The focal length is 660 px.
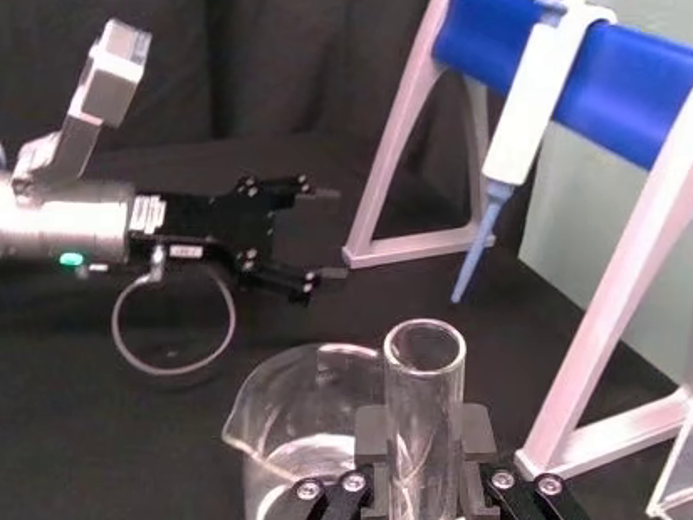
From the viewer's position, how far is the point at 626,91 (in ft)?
1.240

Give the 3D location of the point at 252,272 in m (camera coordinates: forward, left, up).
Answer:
(0.447, 0.063, -0.008)

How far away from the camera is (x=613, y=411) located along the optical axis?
50.3cm

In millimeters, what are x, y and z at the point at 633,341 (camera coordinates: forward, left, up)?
(945, -415, -117)

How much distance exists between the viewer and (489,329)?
0.580m

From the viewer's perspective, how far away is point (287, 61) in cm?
87.6

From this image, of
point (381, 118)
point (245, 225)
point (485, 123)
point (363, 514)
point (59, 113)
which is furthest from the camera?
point (381, 118)

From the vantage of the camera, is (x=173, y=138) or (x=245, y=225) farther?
(x=173, y=138)

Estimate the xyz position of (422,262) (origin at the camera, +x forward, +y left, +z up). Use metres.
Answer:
(0.662, -0.076, -0.002)

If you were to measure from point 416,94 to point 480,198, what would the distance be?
0.481ft

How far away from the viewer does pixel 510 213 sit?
3.314ft

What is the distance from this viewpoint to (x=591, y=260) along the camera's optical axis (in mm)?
989

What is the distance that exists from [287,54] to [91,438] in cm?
58.7

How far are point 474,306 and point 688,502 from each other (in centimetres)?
24.2

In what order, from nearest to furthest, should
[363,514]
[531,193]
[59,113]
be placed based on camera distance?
[363,514] < [59,113] < [531,193]

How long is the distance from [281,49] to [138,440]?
581 millimetres

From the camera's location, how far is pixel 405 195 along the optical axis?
785mm

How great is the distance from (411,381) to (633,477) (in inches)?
14.98

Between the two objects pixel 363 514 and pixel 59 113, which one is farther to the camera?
pixel 59 113

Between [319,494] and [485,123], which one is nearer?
[319,494]

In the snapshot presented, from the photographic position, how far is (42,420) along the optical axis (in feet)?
1.483

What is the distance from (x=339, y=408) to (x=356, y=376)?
0.086 ft

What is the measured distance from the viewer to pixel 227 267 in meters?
0.465
